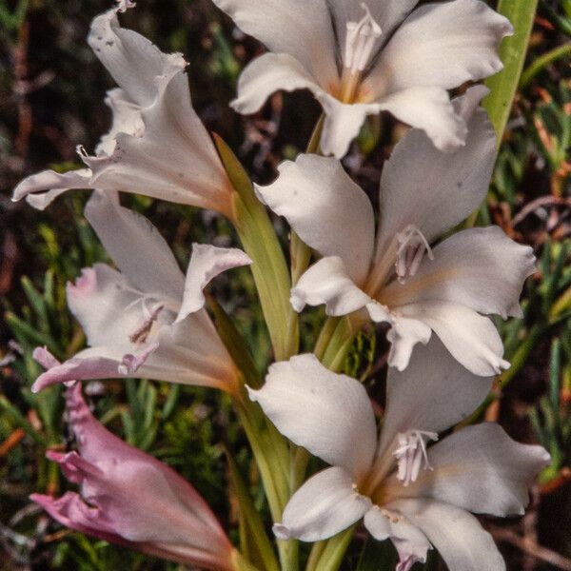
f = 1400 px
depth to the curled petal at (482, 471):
11.6 inches
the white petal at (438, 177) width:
0.8 inches
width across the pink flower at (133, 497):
0.8 inches
